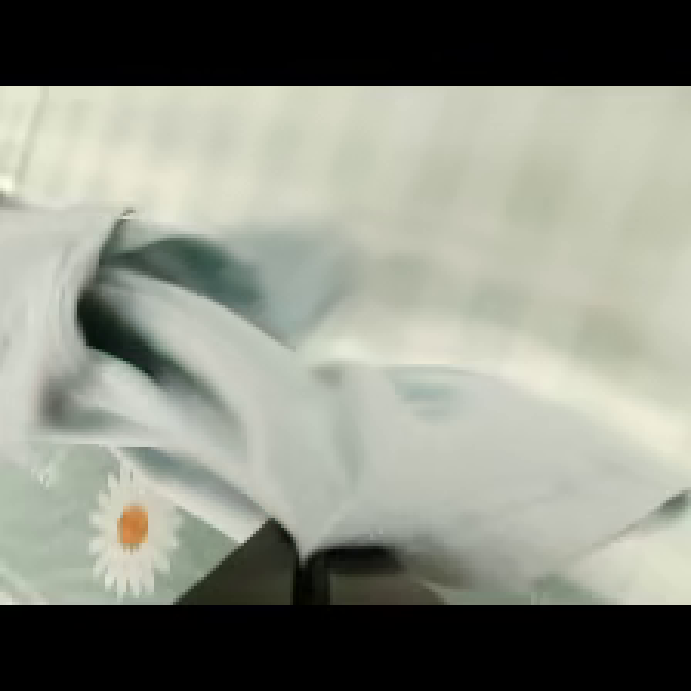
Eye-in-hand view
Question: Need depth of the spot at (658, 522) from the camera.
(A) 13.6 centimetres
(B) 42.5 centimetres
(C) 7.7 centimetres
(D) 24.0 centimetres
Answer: (B)

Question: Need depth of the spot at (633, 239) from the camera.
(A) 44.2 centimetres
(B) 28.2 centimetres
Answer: (A)

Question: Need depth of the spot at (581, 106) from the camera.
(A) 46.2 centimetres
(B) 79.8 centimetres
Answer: (A)

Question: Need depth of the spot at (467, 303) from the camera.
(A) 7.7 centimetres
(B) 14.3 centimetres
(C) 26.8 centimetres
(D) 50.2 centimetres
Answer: (D)

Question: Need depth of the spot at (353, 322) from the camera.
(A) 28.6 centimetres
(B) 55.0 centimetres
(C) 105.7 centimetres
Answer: (B)

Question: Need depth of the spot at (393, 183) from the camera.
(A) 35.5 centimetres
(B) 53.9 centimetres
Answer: (B)

